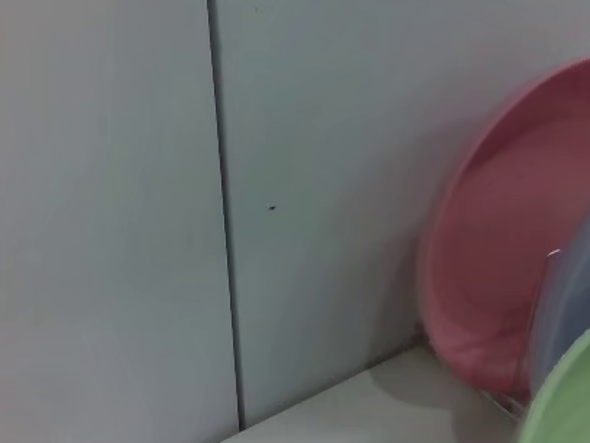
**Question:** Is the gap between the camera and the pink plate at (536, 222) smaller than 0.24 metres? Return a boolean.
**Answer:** false

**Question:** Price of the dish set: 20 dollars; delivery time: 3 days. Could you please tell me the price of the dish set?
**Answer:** The price of the dish set is 20 dollars.

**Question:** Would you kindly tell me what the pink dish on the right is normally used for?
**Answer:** It is normally used for holding or serving food.

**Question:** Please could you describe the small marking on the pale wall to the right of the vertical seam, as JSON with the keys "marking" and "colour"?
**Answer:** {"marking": "small speck", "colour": "dark"}

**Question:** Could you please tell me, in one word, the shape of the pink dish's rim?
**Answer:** Round

